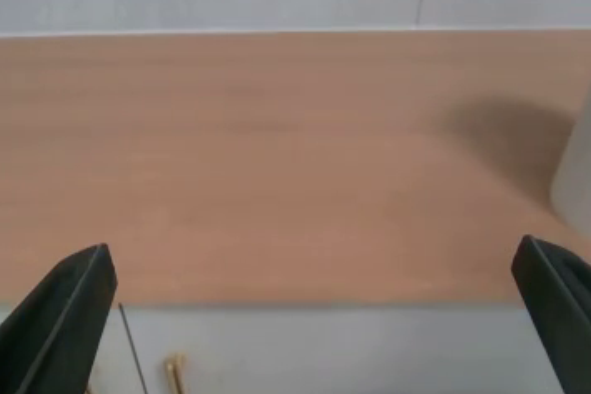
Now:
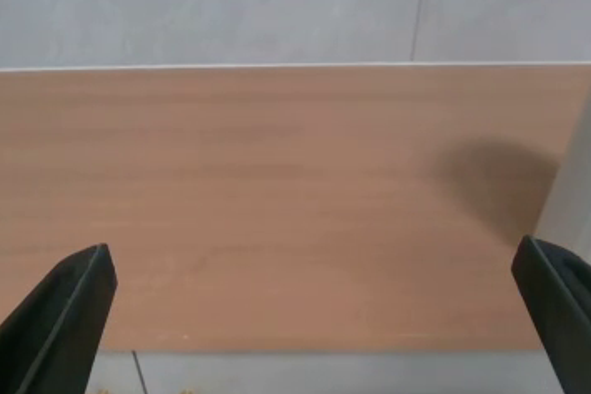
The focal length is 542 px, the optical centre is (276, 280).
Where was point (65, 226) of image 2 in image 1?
[51, 181]
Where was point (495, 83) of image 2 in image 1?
[504, 47]
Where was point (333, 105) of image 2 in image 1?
[336, 67]
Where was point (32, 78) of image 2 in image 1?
[22, 44]
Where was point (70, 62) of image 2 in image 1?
[62, 28]
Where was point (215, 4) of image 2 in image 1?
out of view
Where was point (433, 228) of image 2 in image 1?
[443, 182]
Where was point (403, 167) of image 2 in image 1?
[410, 123]
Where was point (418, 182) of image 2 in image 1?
[426, 137]
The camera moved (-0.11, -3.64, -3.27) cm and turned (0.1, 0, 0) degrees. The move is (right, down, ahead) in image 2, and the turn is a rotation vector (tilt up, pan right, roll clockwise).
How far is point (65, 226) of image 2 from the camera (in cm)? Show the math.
Same point in image 1: (51, 181)
Lens distortion: small
Without the rotation = (51, 181) rotated by (-0.1, 0, 0) degrees = (51, 182)
Shift in y = 182 - 226 = -44 px
Pixels from centre = 182 - 280 = -98 px
Depth = (focal length * move down - pixels from centre * move ahead) / shift = (542 * (-3.64) - (-98) * (-3.27)) / (-44) = (-1972.88 - 320.46) / (-44) = -2293.34 / (-44) = 52.1 cm
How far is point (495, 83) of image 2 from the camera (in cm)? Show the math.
Same point in image 1: (504, 47)
Lens distortion: small
Without the rotation = (504, 47) rotated by (-0.1, 0, 0) degrees = (504, 48)
Shift in y = 48 - 83 = -35 px
Pixels from centre = 48 - 280 = -232 px
Depth = (focal length * move down - pixels from centre * move ahead) / shift = (542 * (-3.64) - (-232) * (-3.27)) / (-35) = (-1972.88 - 758.64) / (-35) = -2731.52 / (-35) = 78.0 cm
